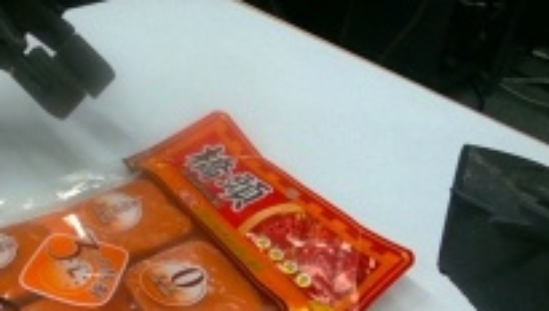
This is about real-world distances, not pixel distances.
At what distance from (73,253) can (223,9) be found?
44.6 cm

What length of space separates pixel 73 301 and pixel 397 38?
1540 mm

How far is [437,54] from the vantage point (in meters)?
1.778

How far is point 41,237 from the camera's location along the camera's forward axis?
317 millimetres

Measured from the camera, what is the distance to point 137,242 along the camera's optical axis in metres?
0.325

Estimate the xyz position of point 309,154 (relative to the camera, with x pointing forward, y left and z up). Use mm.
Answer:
(461, -24, 1)

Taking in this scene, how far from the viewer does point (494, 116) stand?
191.4cm

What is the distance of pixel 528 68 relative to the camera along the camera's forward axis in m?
2.228

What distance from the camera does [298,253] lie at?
35.1 cm

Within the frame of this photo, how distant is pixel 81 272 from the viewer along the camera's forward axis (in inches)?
11.76

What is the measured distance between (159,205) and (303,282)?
9.8 centimetres

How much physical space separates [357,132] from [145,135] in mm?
173

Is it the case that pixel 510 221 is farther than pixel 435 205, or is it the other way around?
pixel 435 205

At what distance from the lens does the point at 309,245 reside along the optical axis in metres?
0.354

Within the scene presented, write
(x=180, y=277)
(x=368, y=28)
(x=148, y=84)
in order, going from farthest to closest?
(x=368, y=28)
(x=148, y=84)
(x=180, y=277)

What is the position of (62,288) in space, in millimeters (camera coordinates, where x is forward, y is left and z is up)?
(288, 109, -69)

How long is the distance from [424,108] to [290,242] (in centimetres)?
24.1

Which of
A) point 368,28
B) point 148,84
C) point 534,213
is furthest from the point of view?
point 368,28

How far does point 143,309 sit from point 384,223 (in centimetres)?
18.3

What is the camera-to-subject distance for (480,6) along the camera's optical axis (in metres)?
1.852

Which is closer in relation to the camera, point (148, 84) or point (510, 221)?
point (510, 221)

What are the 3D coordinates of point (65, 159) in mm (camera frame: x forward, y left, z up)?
(409, 153, -3)

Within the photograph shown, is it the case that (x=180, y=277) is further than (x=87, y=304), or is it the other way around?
(x=180, y=277)
